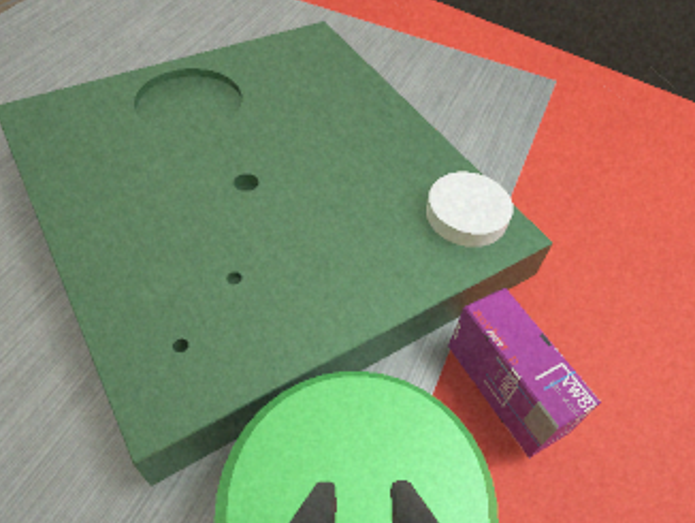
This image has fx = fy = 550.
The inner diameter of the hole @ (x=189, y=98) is 0.054 metres.
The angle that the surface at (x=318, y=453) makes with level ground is 0 degrees.
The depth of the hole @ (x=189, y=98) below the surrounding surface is 0.005 metres.
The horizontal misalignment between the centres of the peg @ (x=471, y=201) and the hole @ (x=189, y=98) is 0.154 metres.
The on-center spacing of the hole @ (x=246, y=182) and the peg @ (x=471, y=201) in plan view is 0.101 metres.
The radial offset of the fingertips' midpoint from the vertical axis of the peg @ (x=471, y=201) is 0.143 metres.
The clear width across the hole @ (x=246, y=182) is 0.011 metres.
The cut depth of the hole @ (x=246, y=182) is 0.007 metres.
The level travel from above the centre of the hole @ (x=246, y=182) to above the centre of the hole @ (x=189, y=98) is 0.068 metres.
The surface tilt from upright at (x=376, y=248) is 90 degrees.
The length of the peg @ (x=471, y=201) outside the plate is 0.009 metres.
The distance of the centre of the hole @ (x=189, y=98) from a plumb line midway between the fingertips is 0.223 metres.
